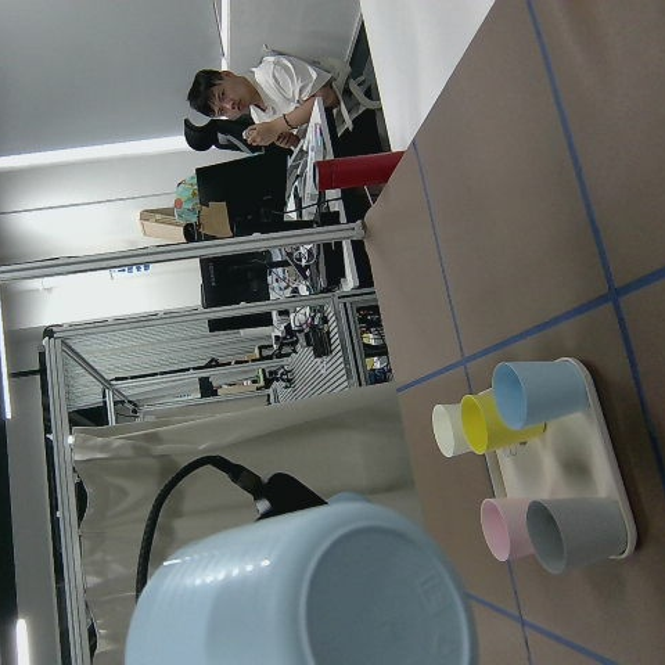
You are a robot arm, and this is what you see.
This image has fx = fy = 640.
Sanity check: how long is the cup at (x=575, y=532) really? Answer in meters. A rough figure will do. 0.10 m
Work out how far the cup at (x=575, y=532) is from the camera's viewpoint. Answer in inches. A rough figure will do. 26 in
